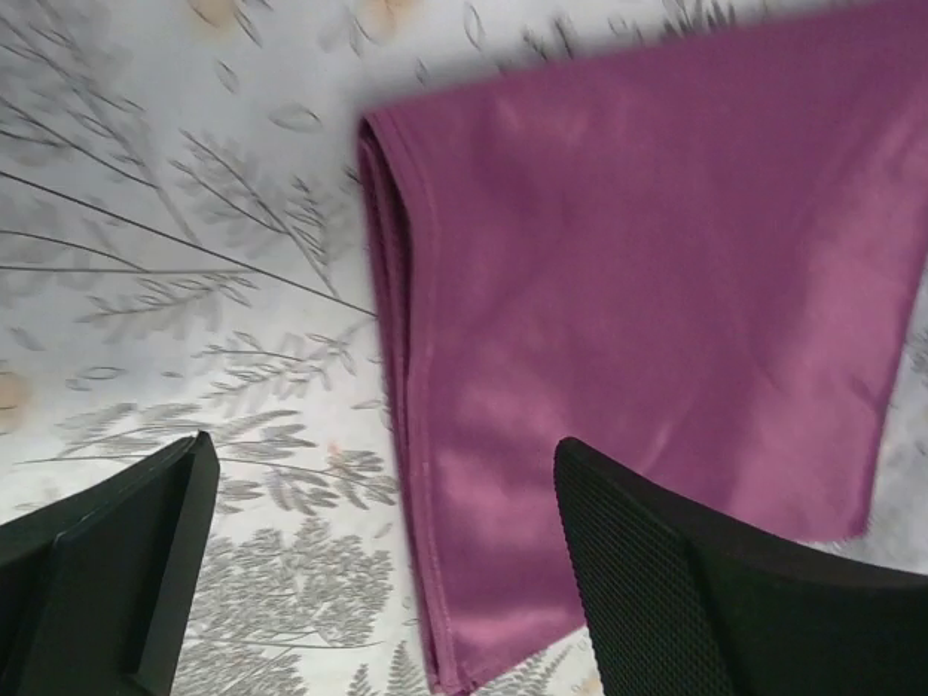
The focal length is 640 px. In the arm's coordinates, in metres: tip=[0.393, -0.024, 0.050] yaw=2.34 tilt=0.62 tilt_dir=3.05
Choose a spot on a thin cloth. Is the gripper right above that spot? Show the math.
Thin cloth: pixel (656, 208)
Spot straight below the gripper: (313, 372)
Offset right in the image ≈ 0.123 m
Offset up in the image ≈ 0.033 m
Image right, in the arm's axes = (cos(yaw), sin(yaw)) = (cos(2.34), sin(2.34)) = (-0.696, 0.718)
Image up, in the arm's axes = (-sin(yaw), cos(yaw)) = (-0.718, -0.696)
Move = offset right × image right + offset up × image up = 0.123 × (-0.696, 0.718) + 0.033 × (-0.718, -0.696) = (-0.109, 0.065) m
Goal = tip + move = (0.393, -0.024) + (-0.109, 0.065) = (0.284, 0.041) m
Length of the move = √((-0.109)² + 0.065²) = 0.127 m
Lined up (within 0.02 m)? 0.127 ≥ 0.02, so no
